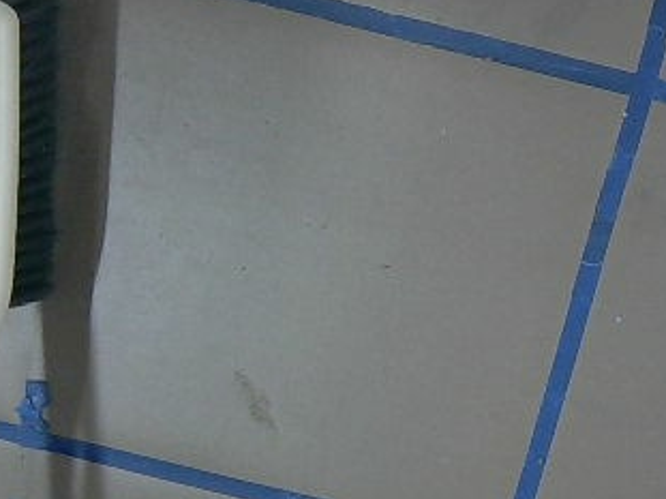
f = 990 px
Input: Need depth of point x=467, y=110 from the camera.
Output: approximately 17.7 in
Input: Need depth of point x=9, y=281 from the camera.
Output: approximately 17.7 in
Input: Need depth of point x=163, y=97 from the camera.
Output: approximately 18.5 in
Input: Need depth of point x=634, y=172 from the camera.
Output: approximately 17.5 in
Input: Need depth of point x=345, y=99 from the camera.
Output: approximately 18.0 in
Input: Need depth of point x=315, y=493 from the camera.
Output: approximately 19.9 in
